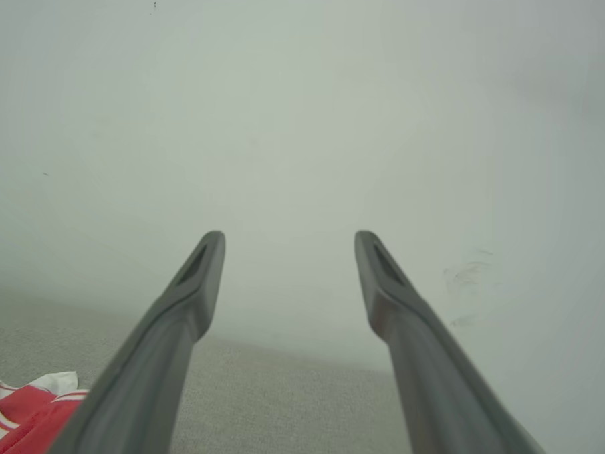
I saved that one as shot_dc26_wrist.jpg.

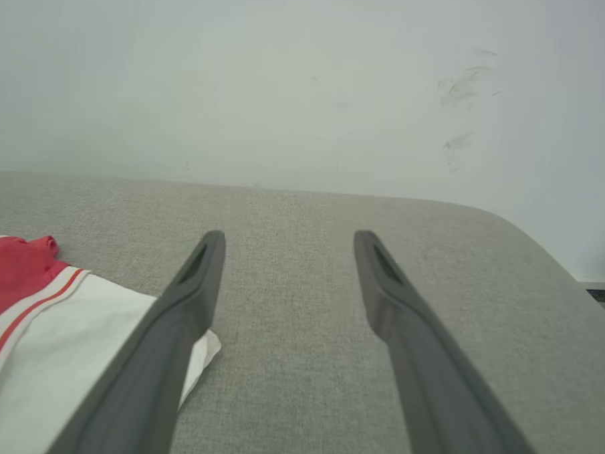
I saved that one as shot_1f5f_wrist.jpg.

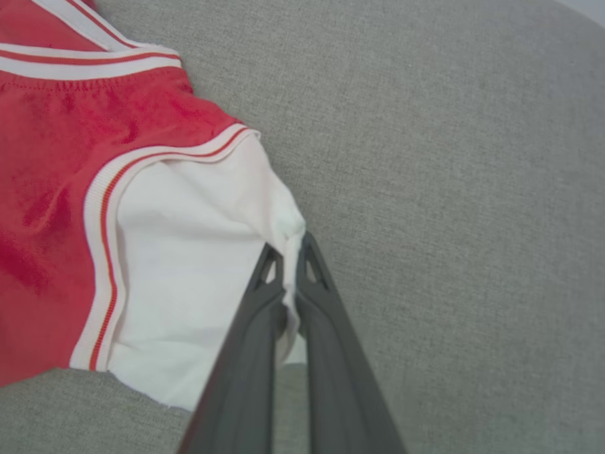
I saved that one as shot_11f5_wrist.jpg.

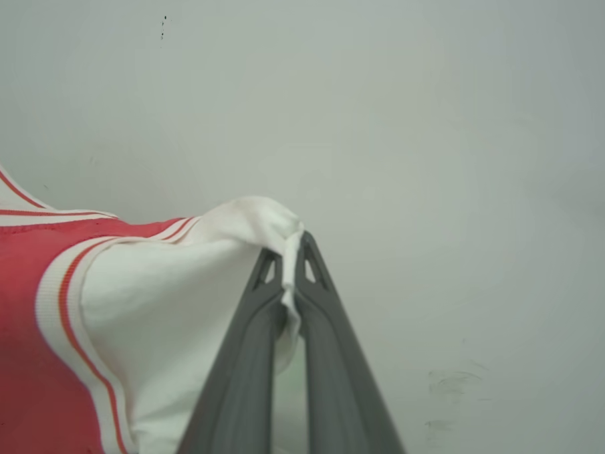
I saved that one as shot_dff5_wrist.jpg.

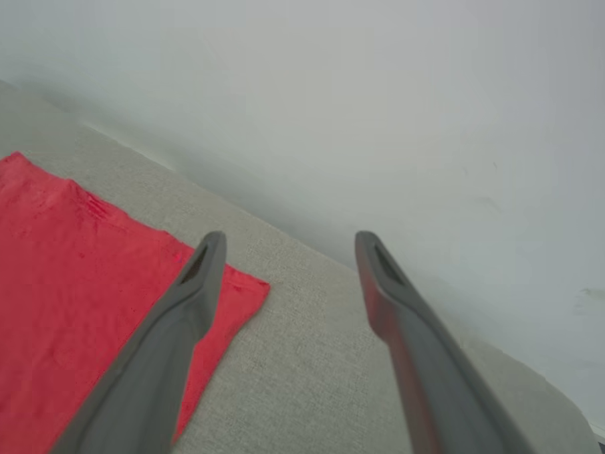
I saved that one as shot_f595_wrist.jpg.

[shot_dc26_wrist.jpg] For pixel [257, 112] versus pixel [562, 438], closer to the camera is pixel [257, 112].
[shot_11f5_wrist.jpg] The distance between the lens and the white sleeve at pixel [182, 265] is 145 millimetres.
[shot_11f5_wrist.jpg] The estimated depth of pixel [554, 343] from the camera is 191 millimetres.
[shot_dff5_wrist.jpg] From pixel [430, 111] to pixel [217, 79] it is 325 millimetres.
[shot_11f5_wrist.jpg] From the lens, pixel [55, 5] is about 178 millimetres away.
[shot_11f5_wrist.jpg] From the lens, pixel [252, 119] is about 196 millimetres away.
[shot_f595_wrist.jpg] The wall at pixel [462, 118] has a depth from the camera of 387 millimetres.
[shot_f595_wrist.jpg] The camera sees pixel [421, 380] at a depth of 66 millimetres.
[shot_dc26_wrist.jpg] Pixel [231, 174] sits 605 millimetres from the camera.
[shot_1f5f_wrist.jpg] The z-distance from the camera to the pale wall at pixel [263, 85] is 520 millimetres.
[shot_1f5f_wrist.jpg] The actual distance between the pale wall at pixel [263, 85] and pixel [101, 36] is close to 257 millimetres.
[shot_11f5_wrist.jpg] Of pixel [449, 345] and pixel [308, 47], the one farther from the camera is pixel [308, 47].
